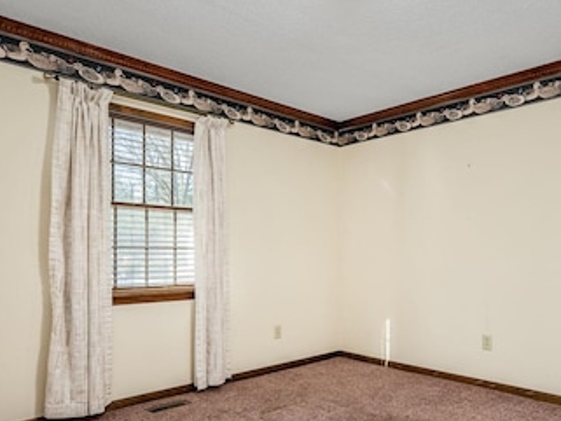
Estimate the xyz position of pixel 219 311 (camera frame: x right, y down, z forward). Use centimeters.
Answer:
(-47, 85, 395)

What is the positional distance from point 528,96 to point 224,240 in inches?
106

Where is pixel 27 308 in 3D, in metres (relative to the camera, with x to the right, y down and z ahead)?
(-1.56, 0.64, 3.28)

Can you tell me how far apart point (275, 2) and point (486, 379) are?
10.3ft

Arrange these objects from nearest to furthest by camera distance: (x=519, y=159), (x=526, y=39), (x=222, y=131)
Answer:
1. (x=526, y=39)
2. (x=519, y=159)
3. (x=222, y=131)

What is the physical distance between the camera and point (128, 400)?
11.7ft

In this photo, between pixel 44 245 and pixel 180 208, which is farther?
pixel 180 208

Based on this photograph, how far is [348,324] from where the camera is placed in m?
4.89

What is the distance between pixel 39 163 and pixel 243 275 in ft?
5.69

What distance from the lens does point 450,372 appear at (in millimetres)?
3839

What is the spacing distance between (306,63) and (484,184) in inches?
67.3

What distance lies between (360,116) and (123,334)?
2950mm

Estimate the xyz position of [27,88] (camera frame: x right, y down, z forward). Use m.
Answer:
(-1.55, -0.75, 3.44)

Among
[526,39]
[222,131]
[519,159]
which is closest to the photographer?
[526,39]

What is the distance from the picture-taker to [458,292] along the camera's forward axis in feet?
12.6

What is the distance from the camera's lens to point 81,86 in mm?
3538

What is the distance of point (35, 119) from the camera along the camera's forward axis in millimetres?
3440

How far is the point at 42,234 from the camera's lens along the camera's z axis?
338 centimetres

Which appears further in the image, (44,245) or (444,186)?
(444,186)

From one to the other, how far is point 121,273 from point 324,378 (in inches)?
73.4

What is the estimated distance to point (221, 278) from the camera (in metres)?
3.99

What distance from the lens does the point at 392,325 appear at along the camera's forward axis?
4411 millimetres
